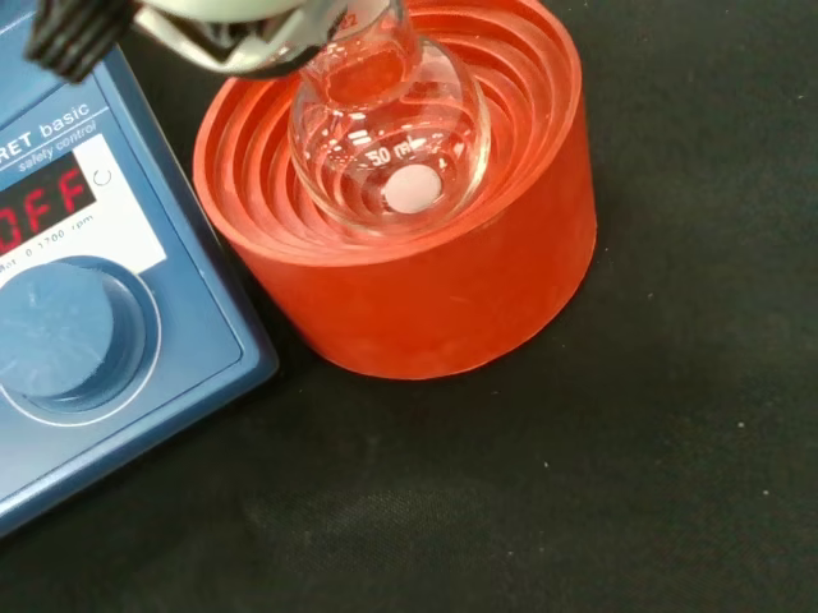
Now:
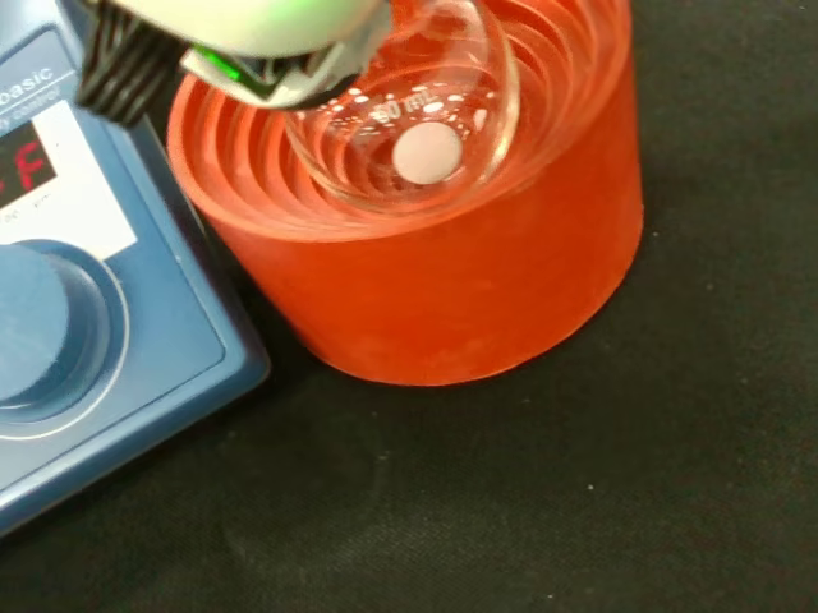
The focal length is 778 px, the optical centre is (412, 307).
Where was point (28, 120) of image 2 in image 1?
[69, 151]
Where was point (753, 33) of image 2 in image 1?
[698, 70]
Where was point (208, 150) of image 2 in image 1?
[227, 179]
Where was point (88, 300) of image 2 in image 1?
[127, 309]
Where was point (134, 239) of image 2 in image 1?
[164, 256]
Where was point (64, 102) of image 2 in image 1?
[100, 135]
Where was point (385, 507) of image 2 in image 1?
[376, 481]
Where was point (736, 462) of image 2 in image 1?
[665, 444]
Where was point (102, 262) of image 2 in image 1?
[137, 276]
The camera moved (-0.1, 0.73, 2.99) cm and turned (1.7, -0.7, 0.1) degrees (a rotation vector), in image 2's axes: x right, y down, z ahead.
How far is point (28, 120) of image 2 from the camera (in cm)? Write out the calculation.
Match in image 1: (69, 151)
Lens distortion: small
With the camera's turn undone = (69, 151) rotated by (-1.7, 0.7, -0.1) degrees = (82, 176)
Disparity in y = 176 - 120 = 56 px
Pixels from centre = 176 - 307 = -131 px
Depth = (focal length * move down - pixels from centre * move ahead) / disparity = (778 * 0.73 - (-131) * 2.99) / 56 = (567.94 - (-391.69)) / 56 = 959.63 / 56 = 17.1 cm
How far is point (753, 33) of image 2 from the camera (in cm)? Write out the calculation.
Match in image 1: (698, 70)
Lens distortion: small
With the camera's turn undone = (698, 70) rotated by (-1.7, 0.7, -0.1) degrees = (706, 93)
Disparity in y = 93 - 33 = 60 px
Pixels from centre = 93 - 307 = -214 px
Depth = (focal length * move down - pixels from centre * move ahead) / disparity = (778 * 0.73 - (-214) * 2.99) / 60 = (567.94 - (-639.86)) / 60 = 1207.8 / 60 = 20.1 cm
